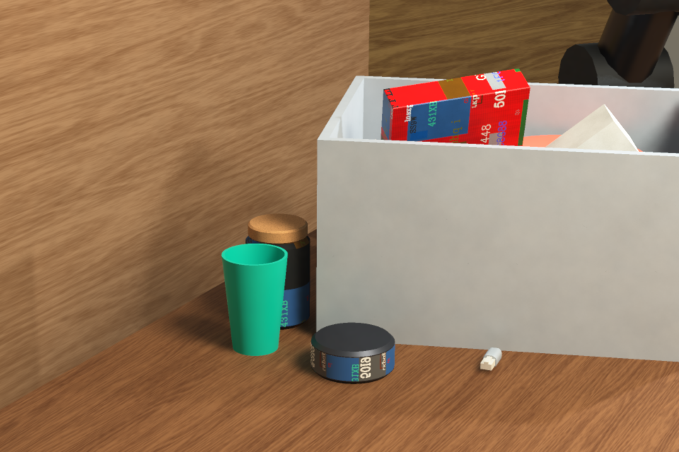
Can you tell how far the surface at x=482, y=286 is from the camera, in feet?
5.2
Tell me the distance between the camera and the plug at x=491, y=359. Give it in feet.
5.1
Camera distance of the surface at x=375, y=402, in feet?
4.9
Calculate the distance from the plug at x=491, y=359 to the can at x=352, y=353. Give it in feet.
0.5
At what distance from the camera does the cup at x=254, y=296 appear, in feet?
5.1
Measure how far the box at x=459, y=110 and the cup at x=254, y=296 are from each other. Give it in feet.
1.0
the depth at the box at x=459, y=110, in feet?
5.4
